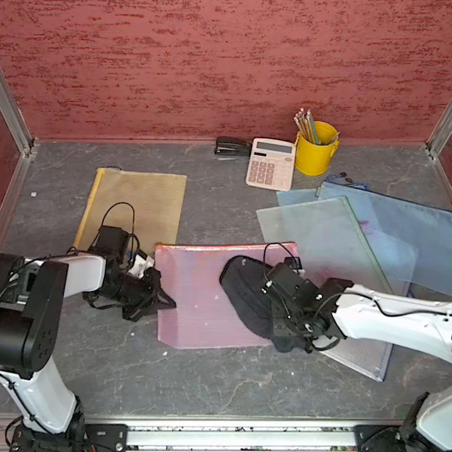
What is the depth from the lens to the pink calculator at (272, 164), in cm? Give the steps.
Edge pixels: (248, 162), (295, 167)
Physical span ≈ 12.6 cm
Span in pixels = √((295 − 248)² + (167 − 162)²) = 47 px
Focal length ≈ 430 px
Distance from the camera = focal length × physical span / span in pixels = 430 × 12.6 / 47 = 115.3 cm
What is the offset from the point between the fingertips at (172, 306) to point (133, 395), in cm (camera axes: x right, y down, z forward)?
-6.4, 13.5, -11.0
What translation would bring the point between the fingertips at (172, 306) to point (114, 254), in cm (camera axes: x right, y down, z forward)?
-9.8, -13.3, -11.8
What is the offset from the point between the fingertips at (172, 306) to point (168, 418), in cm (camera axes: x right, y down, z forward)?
0.3, 17.2, -12.3
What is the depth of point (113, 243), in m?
0.81
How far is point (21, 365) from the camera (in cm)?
47.8
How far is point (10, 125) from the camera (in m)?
1.18
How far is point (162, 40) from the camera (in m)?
1.00
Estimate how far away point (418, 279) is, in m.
0.96
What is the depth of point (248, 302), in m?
0.92
